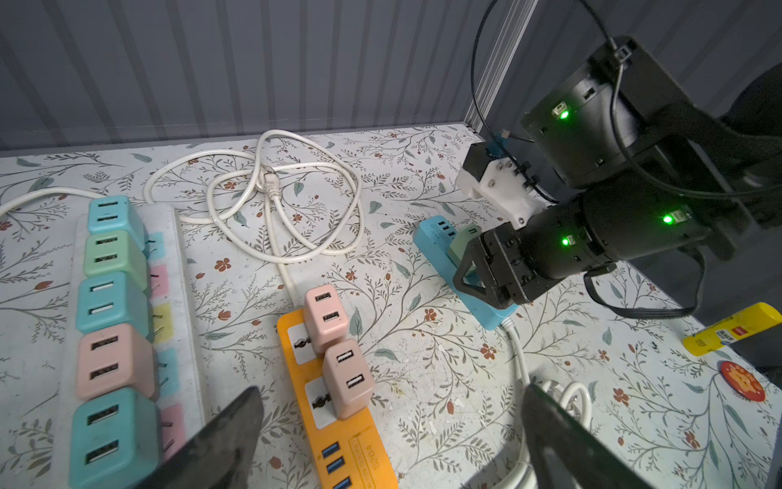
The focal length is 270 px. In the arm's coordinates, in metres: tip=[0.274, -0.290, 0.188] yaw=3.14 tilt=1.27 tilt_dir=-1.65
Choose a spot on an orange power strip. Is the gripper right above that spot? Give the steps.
Orange power strip: pixel (348, 440)
Going straight down, the gripper lands at: (344, 470)
Error right in the image ≈ 0.002 m
Error up in the image ≈ 0.016 m
Image right, in the arm's axes = (cos(yaw), sin(yaw)) = (cos(3.14), sin(3.14)) = (-1.000, 0.002)
Image up, in the arm's axes = (-sin(yaw), cos(yaw)) = (-0.002, -1.000)
Move = error right * image right + error up * image up = 0.002 * (-1.000, 0.002) + 0.016 * (-0.002, -1.000) = (-0.002, -0.016) m
Target = tip + move = (0.274, -0.290) + (-0.002, -0.016) = (0.272, -0.306) m
Distance to move = sqrt((-0.002)^2 + (-0.016)^2) = 0.016 m
Lined up (within 0.02 m)? 0.016 < 0.02, so yes
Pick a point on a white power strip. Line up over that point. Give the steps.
White power strip: pixel (180, 403)
Going straight down, the gripper lands at: (344, 470)
Error right in the image ≈ -0.122 m
Error up in the image ≈ 0.033 m
Image right, in the arm's axes = (cos(yaw), sin(yaw)) = (cos(3.14), sin(3.14)) = (-1.000, 0.002)
Image up, in the arm's axes = (-sin(yaw), cos(yaw)) = (-0.002, -1.000)
Move = error right * image right + error up * image up = -0.122 * (-1.000, 0.002) + 0.033 * (-0.002, -1.000) = (0.122, -0.033) m
Target = tip + move = (0.274, -0.290) + (0.122, -0.033) = (0.396, -0.323) m
Distance to move = sqrt(0.122^2 + (-0.033)^2) = 0.126 m
Lined up before moving (within 0.02 m)? 0.126 >= 0.02, so no
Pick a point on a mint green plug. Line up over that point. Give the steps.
Mint green plug: pixel (112, 253)
Going straight down, the gripper lands at: (344, 470)
Error right in the image ≈ -0.196 m
Error up in the image ≈ 0.114 m
Image right, in the arm's axes = (cos(yaw), sin(yaw)) = (cos(3.14), sin(3.14)) = (-1.000, 0.002)
Image up, in the arm's axes = (-sin(yaw), cos(yaw)) = (-0.002, -1.000)
Move = error right * image right + error up * image up = -0.196 * (-1.000, 0.002) + 0.114 * (-0.002, -1.000) = (0.196, -0.114) m
Target = tip + move = (0.274, -0.290) + (0.196, -0.114) = (0.470, -0.404) m
Distance to move = sqrt(0.196^2 + (-0.114)^2) = 0.227 m
Lined up before moving (within 0.02 m)? 0.227 >= 0.02, so no
